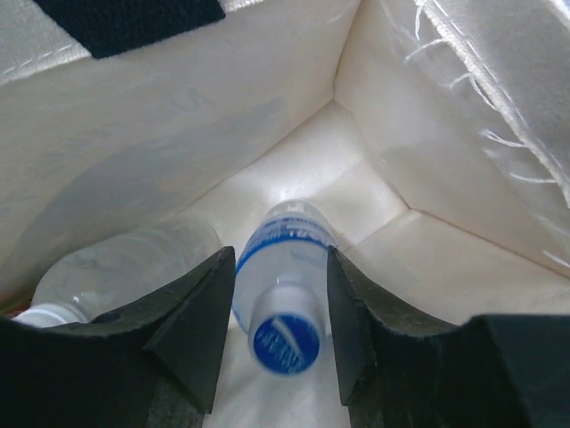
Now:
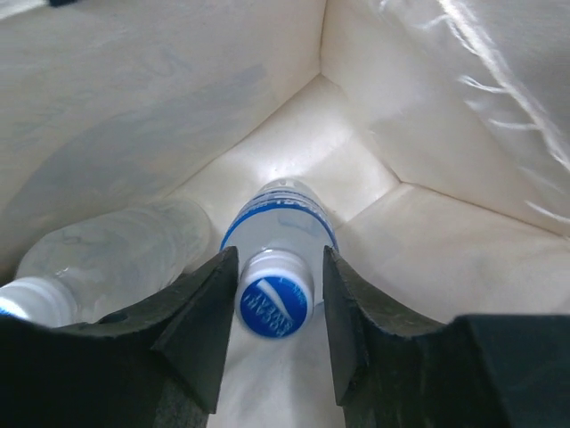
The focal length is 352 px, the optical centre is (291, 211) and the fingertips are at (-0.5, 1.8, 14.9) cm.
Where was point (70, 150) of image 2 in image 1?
[91, 175]
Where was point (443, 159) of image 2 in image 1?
[454, 193]
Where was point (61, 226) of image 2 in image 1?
[76, 247]
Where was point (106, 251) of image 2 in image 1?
[120, 275]
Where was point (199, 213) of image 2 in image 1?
[209, 232]
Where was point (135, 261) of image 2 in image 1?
[148, 283]
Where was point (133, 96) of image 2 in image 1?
[157, 127]
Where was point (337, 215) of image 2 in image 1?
[346, 237]
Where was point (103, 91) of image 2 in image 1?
[130, 124]
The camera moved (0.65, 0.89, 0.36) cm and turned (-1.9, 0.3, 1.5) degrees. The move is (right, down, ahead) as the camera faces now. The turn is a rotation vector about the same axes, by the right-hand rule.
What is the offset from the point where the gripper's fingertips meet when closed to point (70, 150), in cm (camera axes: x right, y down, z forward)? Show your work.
In image 1: (91, 175)
Lens distortion: small
Corrected for the turn = (91, 175) rotated by (1.9, -0.3, -1.5) degrees = (87, 168)
Disparity in y = 168 - 150 = 18 px
Pixels from centre = 168 - 211 = -43 px
Depth = (focal length · move down - pixels from centre · move ahead) / disparity = (352 · 0.89 - (-43) · 0.36) / 18 = (313.28 - (-15.48)) / 18 = 328.76 / 18 = 18.3 cm
Right of the camera ≈ -11.7 cm
Down from the camera ≈ -3.2 cm
Offset = (right, down, depth) - fingertips = (-11.7, -3.2, 18.3) - (-0.5, 1.8, 14.9) = (-11.2, -5.0, 3.4) cm
Would closing now pinch that exact spot? no
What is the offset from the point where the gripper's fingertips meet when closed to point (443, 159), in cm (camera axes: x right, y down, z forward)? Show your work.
In image 1: (454, 193)
Lens distortion: small
Corrected for the turn = (454, 193) rotated by (1.9, -0.3, -1.5) degrees = (451, 177)
Disparity in y = 177 - 159 = 18 px
Pixels from centre = 177 - 211 = -34 px
Depth = (focal length · move down - pixels from centre · move ahead) / disparity = (352 · 0.89 - (-34) · 0.36) / 18 = (313.28 - (-12.24)) / 18 = 325.52 / 18 = 18.1 cm
Right of the camera = (x - centre x) · depth / focal length = (443 - 291) · 18.1 / 352 = 7.8 cm
Down from the camera = (y - centre y) · depth / focal length = (159 - 211) · 18.1 / 352 = -2.7 cm
Offset = (right, down, depth) - fingertips = (7.8, -2.7, 18.1) - (-0.5, 1.8, 14.9) = (8.3, -4.5, 3.2) cm
Would closing now pinch that exact spot? no
